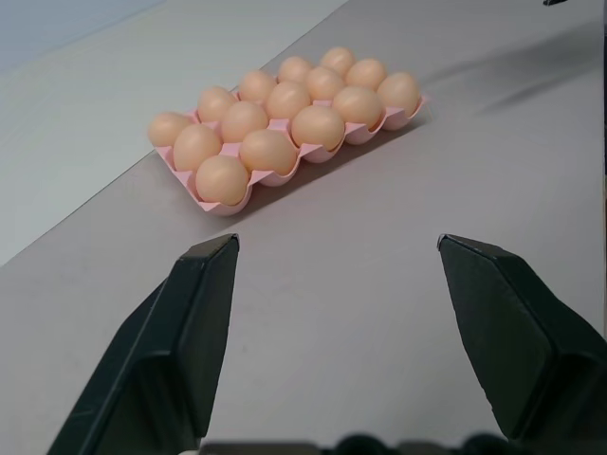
- the egg seen at <268, 149> distance from viewpoint: 27.6 centimetres
- dist the egg seen at <268, 149> to the surface at <465, 134>: 18.0 centimetres
- the surface at <591, 132> distance from lens: 31.7 centimetres
- the surface at <479, 273> depth value: 8.3 centimetres
